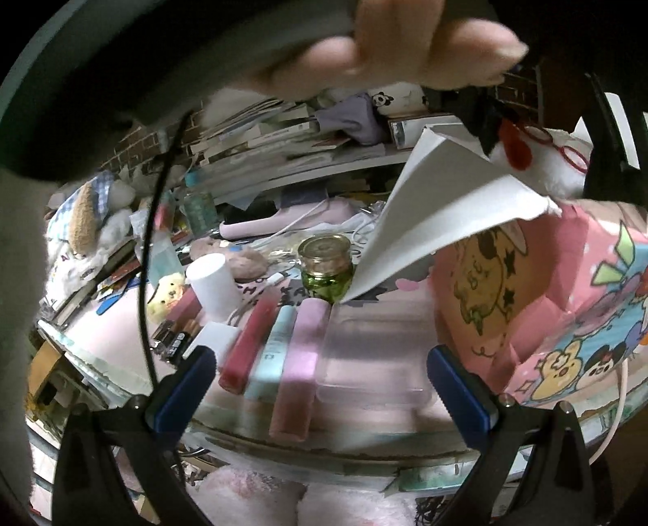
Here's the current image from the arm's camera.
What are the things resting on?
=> They are on a cluttered, light-colored table with a shelf behind it.
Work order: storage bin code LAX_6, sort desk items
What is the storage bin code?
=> LAX_6
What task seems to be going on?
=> It looks like someone is using a gripper to handle or tidy items on a cluttered table, though nothing is held yet.
Which is farther out, the spot at 352,107 or the white cylinder at pixel 213,283?
=> The spot at 352,107
Which lies at a shorter distance from the camera: the spot at 375,214 or the point at pixel 168,296?
=> The point at pixel 168,296
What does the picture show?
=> A gripper's-eye view of a cluttered table holding a glass jar, colorful slim cases, a clear plastic box and a pink cartoon-print bag, with a hand at the top.
